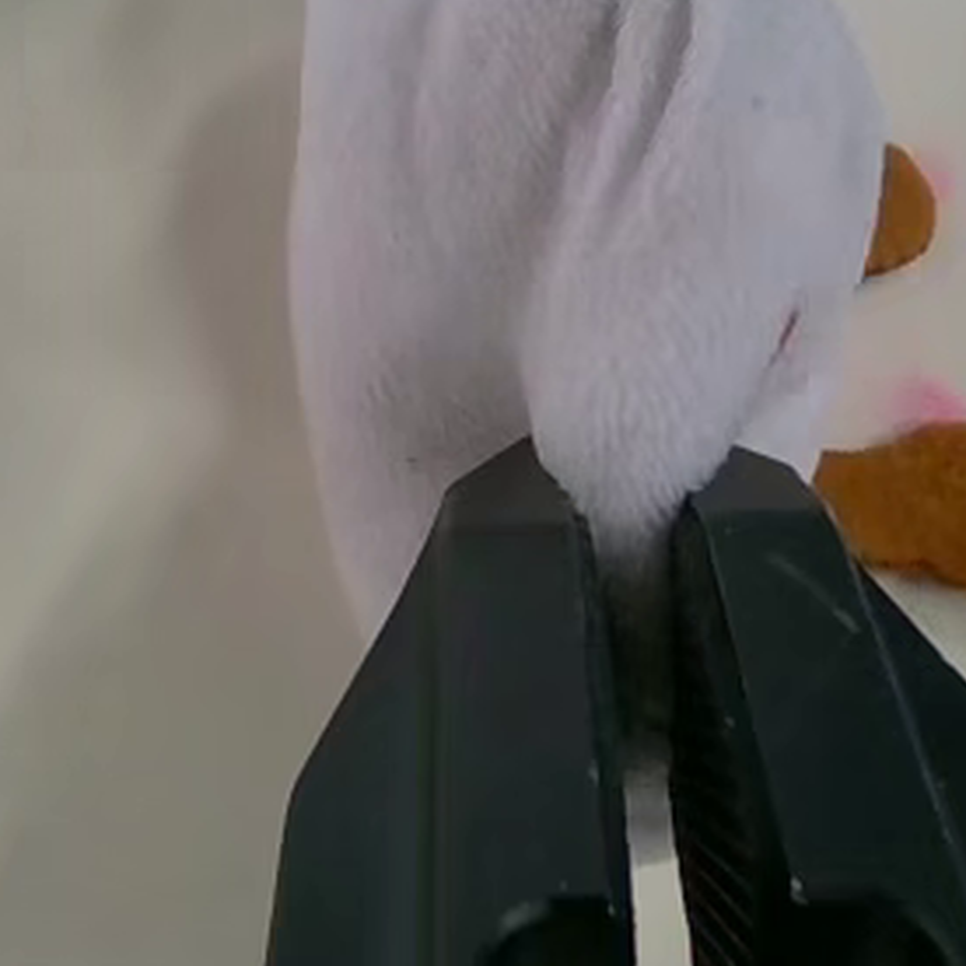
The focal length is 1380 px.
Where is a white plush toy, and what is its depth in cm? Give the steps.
Position in the image: (593, 127)
Opposite edges: (307, 55), (876, 98)
Span in pixels = √((876 − 307)² + (98 − 55)²) = 571 px
Actual span ≈ 4.0 cm
Depth = focal length × actual span ÷ span in pixels = 1380 × 4.0 ÷ 571 = 9.7 cm
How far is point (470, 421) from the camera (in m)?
0.093
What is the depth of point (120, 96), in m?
0.161
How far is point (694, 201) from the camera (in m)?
0.084
